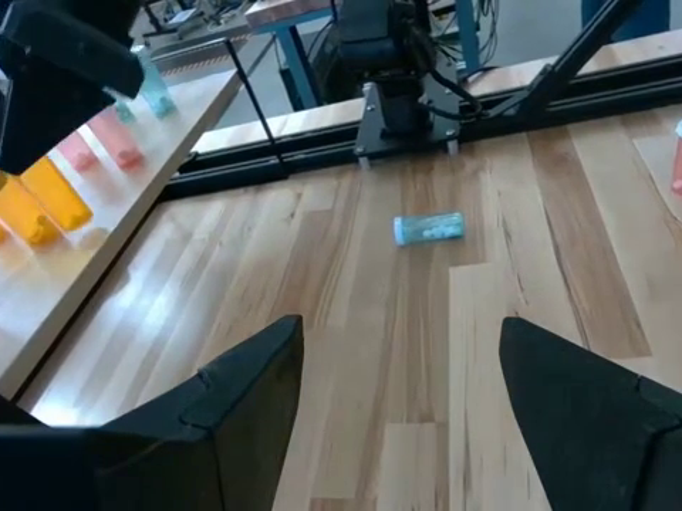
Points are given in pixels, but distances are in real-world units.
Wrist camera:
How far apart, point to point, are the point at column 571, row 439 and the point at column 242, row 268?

About 45.8 cm.

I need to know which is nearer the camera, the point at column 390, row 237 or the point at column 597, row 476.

The point at column 597, row 476.

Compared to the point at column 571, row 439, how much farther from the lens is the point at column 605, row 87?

About 44.0 cm.

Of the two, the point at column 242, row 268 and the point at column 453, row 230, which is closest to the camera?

The point at column 453, row 230.

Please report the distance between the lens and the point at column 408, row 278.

About 41.7 cm.

